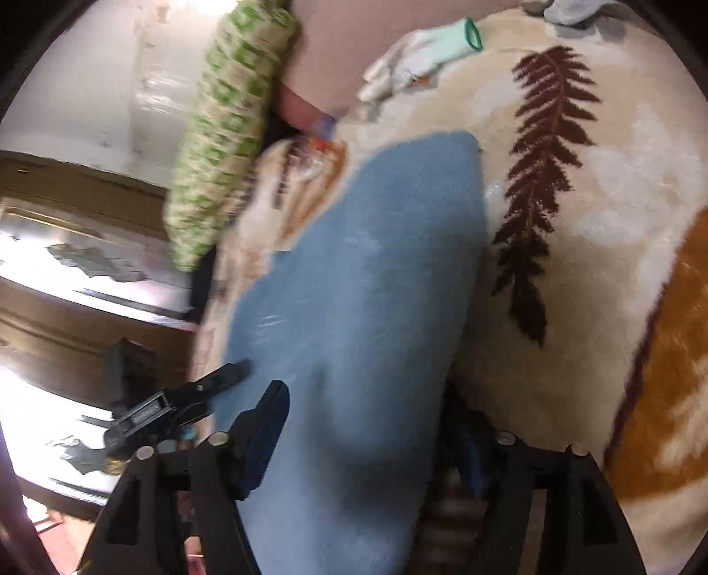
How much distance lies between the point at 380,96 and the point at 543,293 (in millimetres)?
283

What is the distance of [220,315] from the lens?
53.1cm

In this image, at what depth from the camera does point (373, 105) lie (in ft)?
0.846

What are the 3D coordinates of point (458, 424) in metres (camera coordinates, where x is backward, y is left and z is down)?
(-0.084, -0.034, 0.040)

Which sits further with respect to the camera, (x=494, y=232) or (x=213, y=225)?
(x=213, y=225)

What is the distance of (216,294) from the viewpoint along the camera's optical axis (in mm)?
590

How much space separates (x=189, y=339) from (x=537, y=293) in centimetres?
124.0

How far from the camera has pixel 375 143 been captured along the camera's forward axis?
0.232m

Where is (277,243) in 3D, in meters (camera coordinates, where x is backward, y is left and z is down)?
(-0.368, 0.116, -0.094)

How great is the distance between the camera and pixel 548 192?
103 mm

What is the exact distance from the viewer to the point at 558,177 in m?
0.098

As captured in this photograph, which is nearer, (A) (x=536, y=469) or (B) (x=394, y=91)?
(A) (x=536, y=469)

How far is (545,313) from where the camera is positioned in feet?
0.319

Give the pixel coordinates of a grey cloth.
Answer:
(575, 11)

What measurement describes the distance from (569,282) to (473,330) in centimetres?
5.2

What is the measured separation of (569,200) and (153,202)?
1372 millimetres

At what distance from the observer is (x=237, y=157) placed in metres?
0.377

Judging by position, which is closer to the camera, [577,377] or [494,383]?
[577,377]
